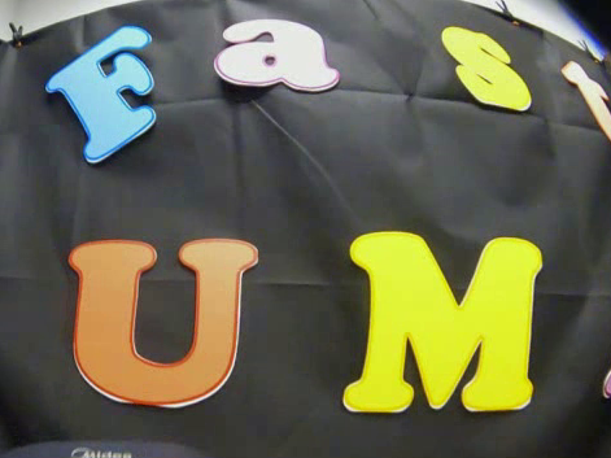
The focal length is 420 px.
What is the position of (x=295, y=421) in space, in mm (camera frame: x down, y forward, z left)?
(307, 546, -5)

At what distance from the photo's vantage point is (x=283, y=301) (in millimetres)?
607

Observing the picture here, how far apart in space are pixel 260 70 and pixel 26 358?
0.726 m

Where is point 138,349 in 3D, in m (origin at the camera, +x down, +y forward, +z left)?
(0.210, 0.564, 0.252)

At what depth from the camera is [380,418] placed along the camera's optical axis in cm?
55.5

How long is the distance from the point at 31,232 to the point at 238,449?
0.559 m

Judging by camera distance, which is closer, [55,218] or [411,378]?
[411,378]

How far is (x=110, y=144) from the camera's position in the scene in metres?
0.702

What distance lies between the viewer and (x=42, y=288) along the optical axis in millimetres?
578

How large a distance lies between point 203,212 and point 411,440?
522mm

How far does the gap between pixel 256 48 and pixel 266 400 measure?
0.703m

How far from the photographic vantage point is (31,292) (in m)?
0.570

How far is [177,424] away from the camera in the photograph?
1.717 feet

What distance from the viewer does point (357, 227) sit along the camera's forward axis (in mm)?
630

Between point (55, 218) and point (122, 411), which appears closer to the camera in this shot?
point (122, 411)

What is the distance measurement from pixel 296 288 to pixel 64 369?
400mm

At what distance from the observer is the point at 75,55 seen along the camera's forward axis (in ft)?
2.538

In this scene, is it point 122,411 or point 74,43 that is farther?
point 74,43

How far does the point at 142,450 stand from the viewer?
0.187 meters

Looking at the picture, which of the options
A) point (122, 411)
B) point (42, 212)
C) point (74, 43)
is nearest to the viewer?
point (122, 411)

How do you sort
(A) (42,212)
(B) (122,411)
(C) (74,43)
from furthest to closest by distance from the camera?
(C) (74,43) → (A) (42,212) → (B) (122,411)

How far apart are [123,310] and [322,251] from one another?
331mm

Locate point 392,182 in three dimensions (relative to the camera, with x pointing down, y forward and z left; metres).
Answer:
(-0.087, 0.649, -0.144)
